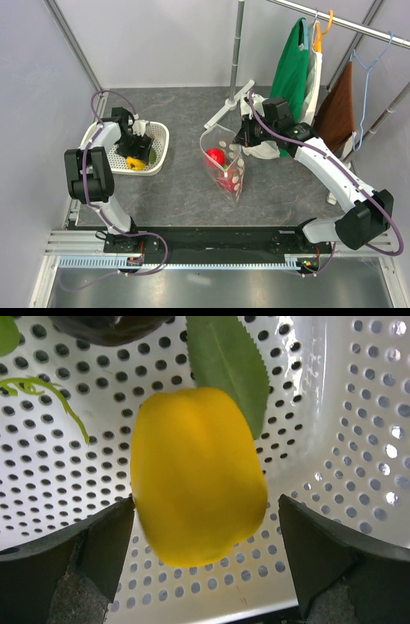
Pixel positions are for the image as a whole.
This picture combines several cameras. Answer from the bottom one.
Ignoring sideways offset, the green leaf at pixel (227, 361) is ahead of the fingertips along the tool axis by 5.7 cm.
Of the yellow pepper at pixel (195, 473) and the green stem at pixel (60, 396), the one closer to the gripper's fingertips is the yellow pepper.
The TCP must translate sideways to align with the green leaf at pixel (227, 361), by 1.3 cm to the right.
